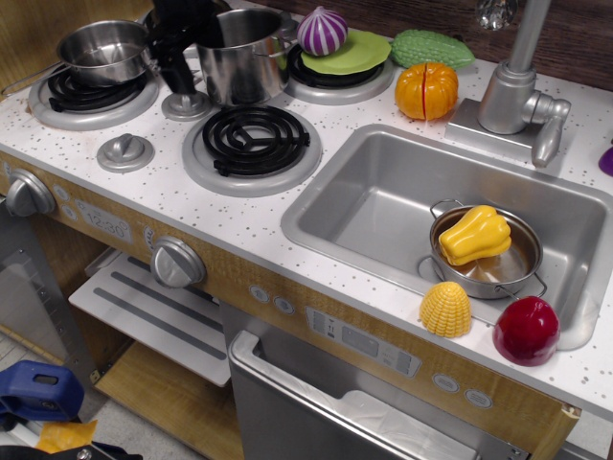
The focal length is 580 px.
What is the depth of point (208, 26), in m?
0.569
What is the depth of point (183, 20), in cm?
52.6
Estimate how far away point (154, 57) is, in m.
0.526
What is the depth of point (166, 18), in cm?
53.3
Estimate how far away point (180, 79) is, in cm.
54.3
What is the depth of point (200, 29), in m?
0.568
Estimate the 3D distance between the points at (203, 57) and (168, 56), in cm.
8.0
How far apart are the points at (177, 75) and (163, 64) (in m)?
0.025
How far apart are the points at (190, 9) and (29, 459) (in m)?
0.393
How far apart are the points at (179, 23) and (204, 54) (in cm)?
7.4
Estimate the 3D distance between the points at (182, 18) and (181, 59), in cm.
3.6
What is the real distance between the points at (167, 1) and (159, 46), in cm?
4.0
